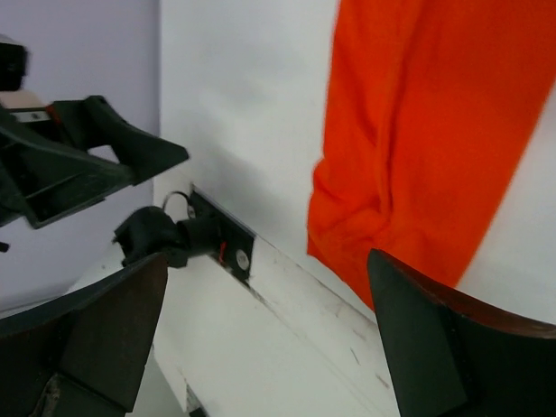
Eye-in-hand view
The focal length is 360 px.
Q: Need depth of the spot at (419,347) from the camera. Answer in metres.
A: 0.10 m.
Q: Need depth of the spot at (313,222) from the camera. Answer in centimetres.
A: 37 cm.
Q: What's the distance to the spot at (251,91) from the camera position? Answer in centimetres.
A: 46 cm.
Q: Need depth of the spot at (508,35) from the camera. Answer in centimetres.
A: 22 cm.
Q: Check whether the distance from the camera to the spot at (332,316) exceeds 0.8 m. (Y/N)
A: N.
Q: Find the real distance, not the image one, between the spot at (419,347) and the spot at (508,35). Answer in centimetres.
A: 21 cm.
